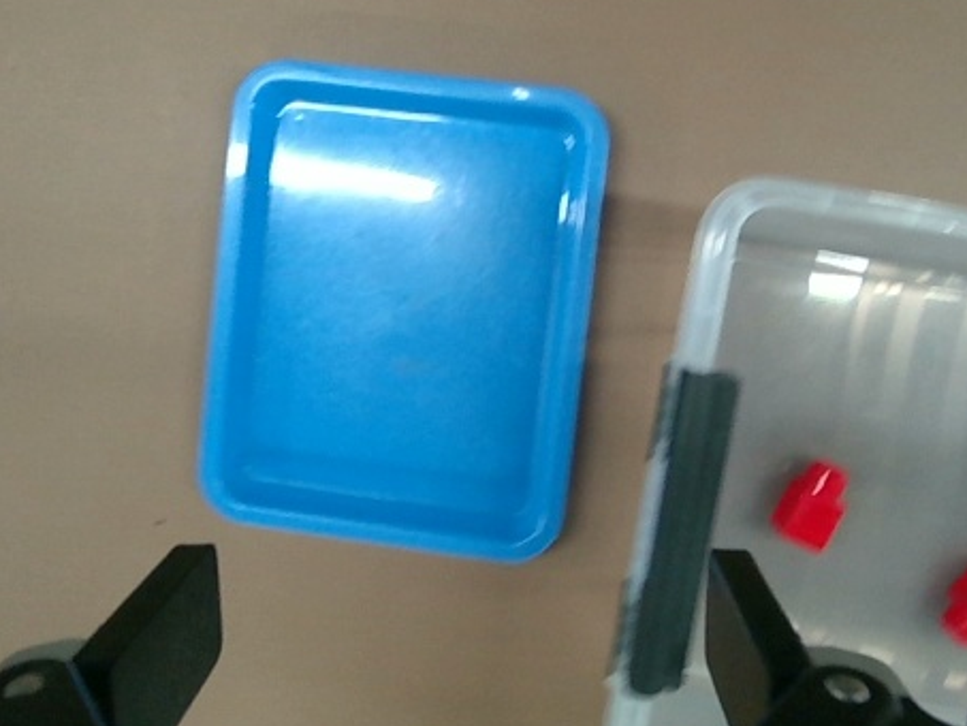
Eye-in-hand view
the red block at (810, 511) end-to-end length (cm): 6
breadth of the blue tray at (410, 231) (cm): 27
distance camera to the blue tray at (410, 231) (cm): 61
